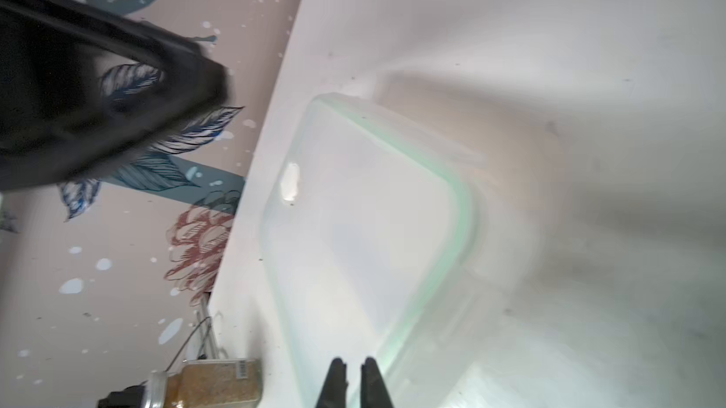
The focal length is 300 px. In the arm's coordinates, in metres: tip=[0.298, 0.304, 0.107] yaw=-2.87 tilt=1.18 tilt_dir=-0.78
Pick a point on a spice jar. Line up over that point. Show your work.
Spice jar: at (214, 391)
Spot straight below the gripper: (502, 370)
Error right in the picture ≈ -0.309 m
Error up in the picture ≈ -0.025 m
Picture right, in the arm's axes = (cos(yaw), sin(yaw)) = (cos(-2.87), sin(-2.87)) = (-0.963, -0.268)
Picture up, in the arm's axes = (-sin(yaw), cos(yaw)) = (0.268, -0.963)
Move = error right · picture right + error up · picture up = -0.309 · (-0.963, -0.268) + (-0.025) · (0.268, -0.963) = (0.291, 0.107) m
New position = tip + move = (0.298, 0.304) + (0.291, 0.107) = (0.589, 0.411) m
Length of the move = √(0.291² + 0.107²) = 0.310 m
Lined up before the move (within 0.02 m)? 0.310 ≥ 0.02, so no
